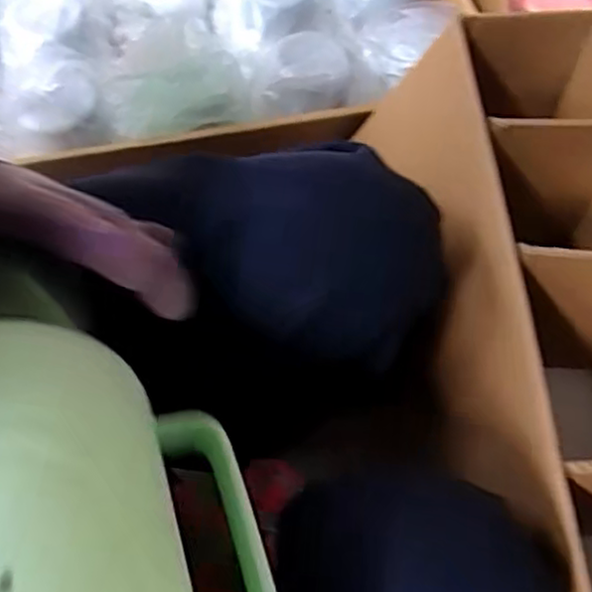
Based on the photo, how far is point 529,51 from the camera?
0.564m

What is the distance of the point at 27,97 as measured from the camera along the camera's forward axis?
0.640m

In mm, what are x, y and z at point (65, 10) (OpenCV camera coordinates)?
(-239, -300, 680)

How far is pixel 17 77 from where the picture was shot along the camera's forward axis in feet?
2.174

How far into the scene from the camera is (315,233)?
0.355 meters

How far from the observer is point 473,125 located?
18.45 inches

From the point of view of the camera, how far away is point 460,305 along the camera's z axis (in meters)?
0.462

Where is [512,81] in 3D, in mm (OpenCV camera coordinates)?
(198, -199, 604)

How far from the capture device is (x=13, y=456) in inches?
9.17

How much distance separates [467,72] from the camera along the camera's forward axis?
1.656ft

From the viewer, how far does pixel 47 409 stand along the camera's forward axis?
0.810 feet
